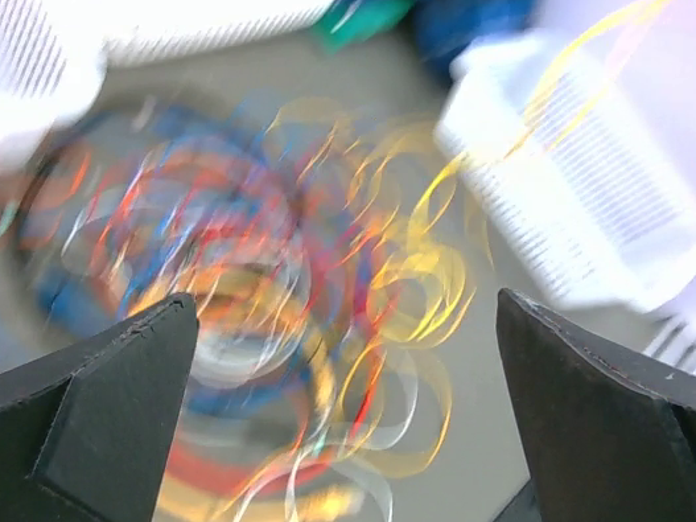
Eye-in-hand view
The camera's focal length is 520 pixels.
From the tips of the fingers, how far is it to the white basket seen at (7, 68)? A rough figure will do. Answer: about 387 mm
